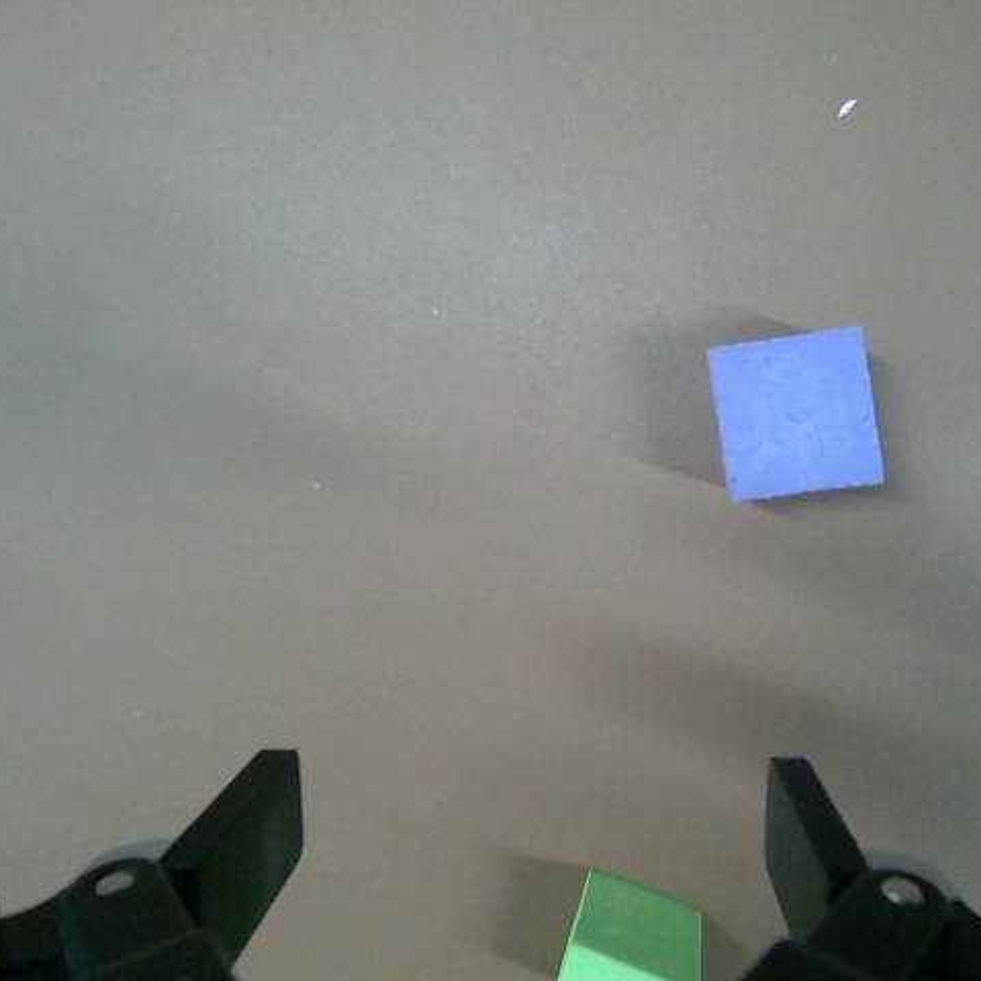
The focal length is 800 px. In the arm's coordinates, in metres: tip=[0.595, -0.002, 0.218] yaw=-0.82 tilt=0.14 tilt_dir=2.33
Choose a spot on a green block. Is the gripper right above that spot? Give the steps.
Green block: pixel (634, 935)
Spot straight below the gripper: (629, 585)
Error right in the picture ~ 0.004 m
Error up in the picture ~ -0.161 m
Picture right, in the arm's axes = (cos(yaw), sin(yaw)) = (cos(-0.82), sin(-0.82)) = (0.682, -0.731)
Picture up, in the arm's axes = (-sin(yaw), cos(yaw)) = (0.731, 0.682)
Move = error right * picture right + error up * picture up = 0.004 * (0.682, -0.731) + (-0.161) * (0.731, 0.682) = (-0.115, -0.113) m
New position = tip + move = (0.595, -0.002) + (-0.115, -0.113) = (0.480, -0.115) m
Distance to move = sqrt((-0.115)**2 + (-0.113)**2) = 0.161 m
Lined up (within 0.02 m)? 0.161 >= 0.02, so no
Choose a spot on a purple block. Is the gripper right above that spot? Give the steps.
Purple block: pixel (793, 397)
Spot straight below the gripper: (629, 585)
Error right in the picture ~ 0.071 m
Error up in the picture ~ 0.087 m
Picture right, in the arm's axes = (cos(yaw), sin(yaw)) = (cos(-0.82), sin(-0.82)) = (0.682, -0.731)
Picture up, in the arm's axes = (-sin(yaw), cos(yaw)) = (0.731, 0.682)
Move = error right * picture right + error up * picture up = 0.071 * (0.682, -0.731) + 0.087 * (0.731, 0.682) = (0.112, 0.007) m
New position = tip + move = (0.595, -0.002) + (0.112, 0.007) = (0.707, 0.005) m
Distance to move = sqrt(0.112**2 + 0.007**2) = 0.112 m
Lined up (within 0.02 m)? 0.112 >= 0.02, so no
